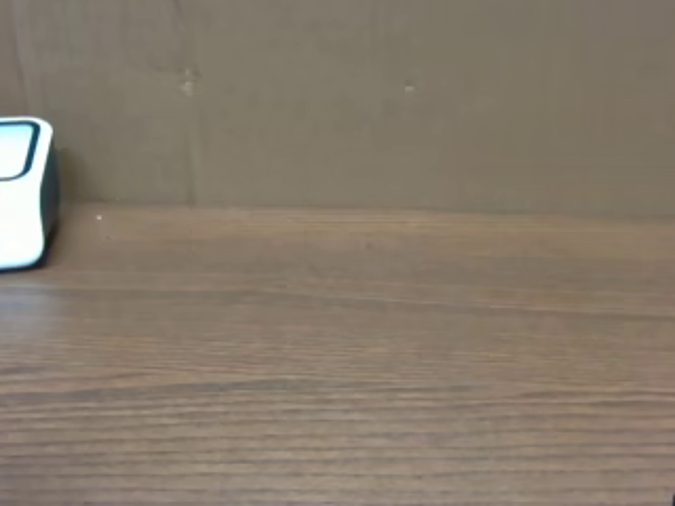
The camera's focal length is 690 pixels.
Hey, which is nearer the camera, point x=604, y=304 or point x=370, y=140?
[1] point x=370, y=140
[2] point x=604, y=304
[2]
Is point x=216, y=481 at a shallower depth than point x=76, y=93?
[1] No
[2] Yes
[2]
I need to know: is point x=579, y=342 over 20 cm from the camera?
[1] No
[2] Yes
[2]
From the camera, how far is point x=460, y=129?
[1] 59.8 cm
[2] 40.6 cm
[1]
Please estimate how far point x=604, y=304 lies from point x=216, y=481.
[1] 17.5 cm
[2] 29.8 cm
[2]
